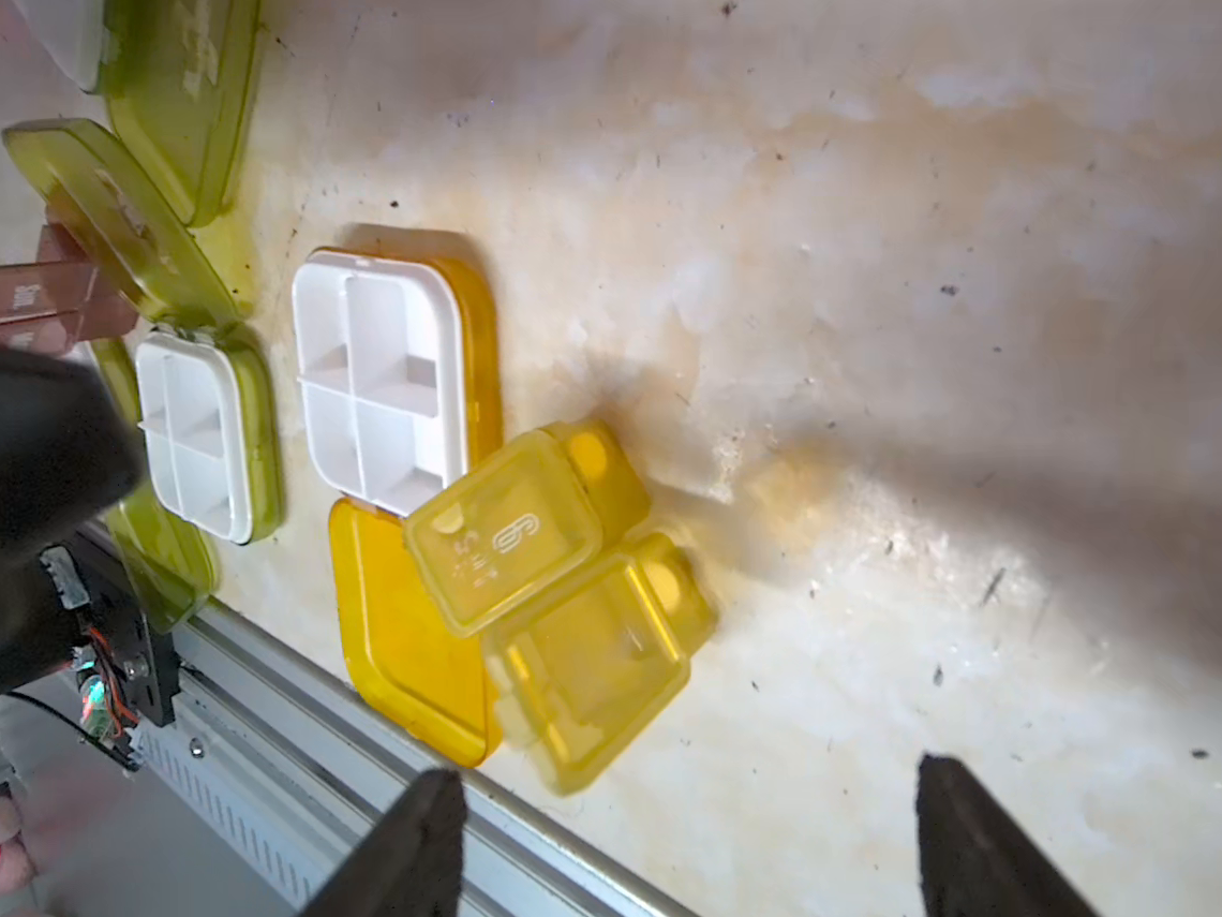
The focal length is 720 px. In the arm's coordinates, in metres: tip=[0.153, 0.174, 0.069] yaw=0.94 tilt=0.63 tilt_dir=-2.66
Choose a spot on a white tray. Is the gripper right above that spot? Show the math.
White tray: at (377, 313)
Spot straight below the gripper: (855, 630)
Error right in the image ~ -0.123 m
Error up in the image ~ 0.056 m
Image right, in the arm's axes = (cos(yaw), sin(yaw)) = (cos(0.94), sin(0.94)) = (0.590, 0.808)
Image up, in the arm's axes = (-sin(yaw), cos(yaw)) = (-0.808, 0.590)
Move = error right * image right + error up * image up = -0.123 * (0.590, 0.808) + 0.056 * (-0.808, 0.590) = (-0.118, -0.066) m
Target = tip + move = (0.153, 0.174) + (-0.118, -0.066) = (0.035, 0.108) m
Length of the move = sqrt((-0.118)**2 + (-0.066)**2) = 0.135 m
Lined up (within 0.02 m)? 0.135 >= 0.02, so no
